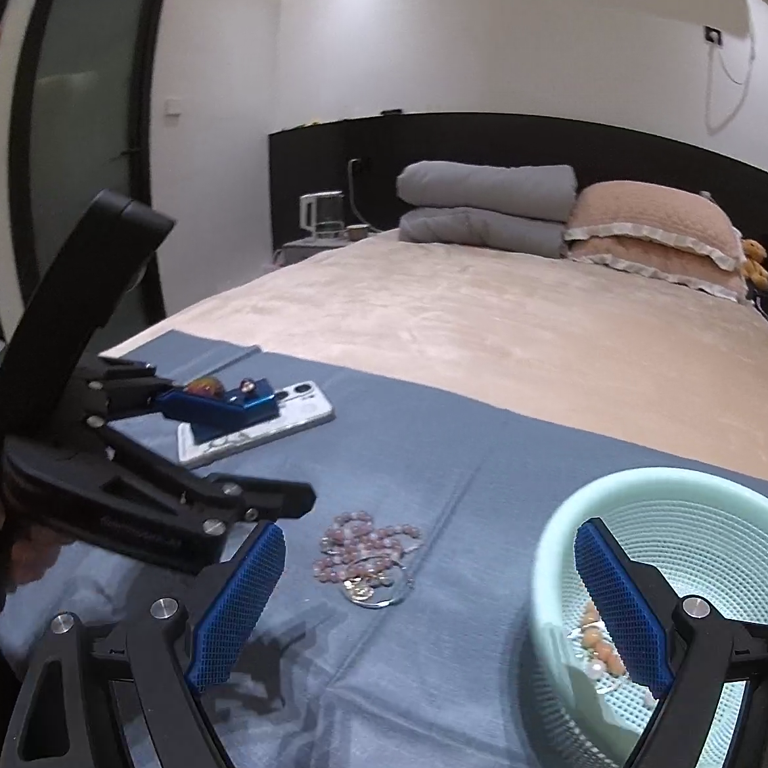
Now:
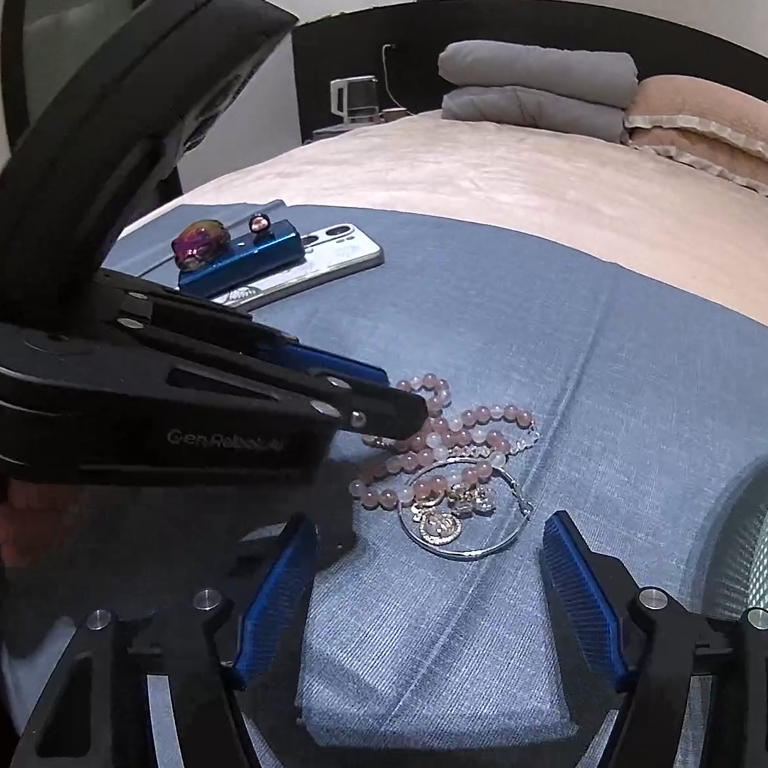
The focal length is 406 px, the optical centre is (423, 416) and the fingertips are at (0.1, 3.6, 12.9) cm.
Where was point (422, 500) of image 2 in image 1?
[352, 578]
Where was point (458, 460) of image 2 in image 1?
[373, 556]
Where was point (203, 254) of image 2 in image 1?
[207, 405]
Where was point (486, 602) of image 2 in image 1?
[384, 630]
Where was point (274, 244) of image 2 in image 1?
[258, 403]
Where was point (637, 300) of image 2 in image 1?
[516, 439]
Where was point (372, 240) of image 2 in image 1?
[326, 398]
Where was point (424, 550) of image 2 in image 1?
[350, 602]
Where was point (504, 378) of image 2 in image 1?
[406, 507]
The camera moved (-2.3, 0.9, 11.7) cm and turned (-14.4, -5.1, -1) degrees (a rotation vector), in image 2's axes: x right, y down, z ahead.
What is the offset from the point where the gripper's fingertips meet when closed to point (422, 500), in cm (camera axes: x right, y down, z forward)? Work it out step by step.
Same point in image 1: (352, 578)
Lens distortion: too large to triangulate
Depth ≈ 14.0 cm
Right of the camera = (x - centre x) × depth / focal length = (422 - 423) × 14.0 / 406 = 0.0 cm
Down from the camera = (y - centre y) × depth / focal length = (500 - 416) × 14.0 / 406 = 2.9 cm
Offset = (right, down, depth) - fingertips = (0.0, 2.9, 14.0) - (0.1, 3.6, 12.9) = (-0.1, -0.7, 1.1) cm
Between the fingers? maybe
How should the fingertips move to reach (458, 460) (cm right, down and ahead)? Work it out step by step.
Same point in image 1: (373, 556)
Lens distortion: too large to triangulate
Depth ≈ 15.1 cm
Right of the camera = (x - centre x) × depth / focal length = (458 - 423) × 15.1 / 406 = 1.3 cm
Down from the camera = (y - centre y) × depth / focal length = (460 - 416) × 15.1 / 406 = 1.6 cm
Offset = (right, down, depth) - fingertips = (1.3, 1.6, 15.1) - (0.1, 3.6, 12.9) = (1.2, -2.0, 2.2) cm
Between the fingers? no
